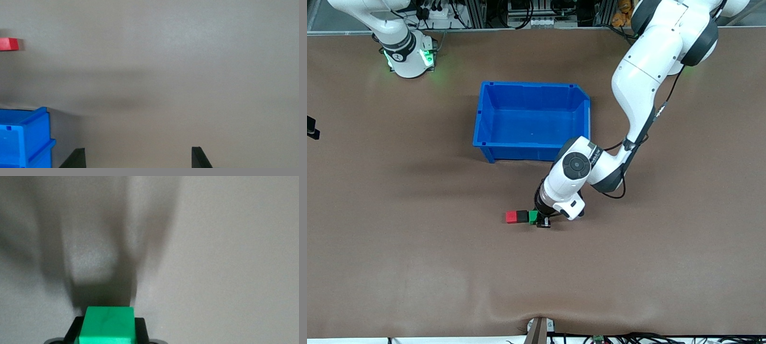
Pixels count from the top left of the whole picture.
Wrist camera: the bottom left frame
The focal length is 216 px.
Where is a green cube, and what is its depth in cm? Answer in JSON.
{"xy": [107, 342], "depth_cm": 12.8}
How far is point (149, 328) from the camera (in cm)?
18.9
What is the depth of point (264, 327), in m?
0.20
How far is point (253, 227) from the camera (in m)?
0.15
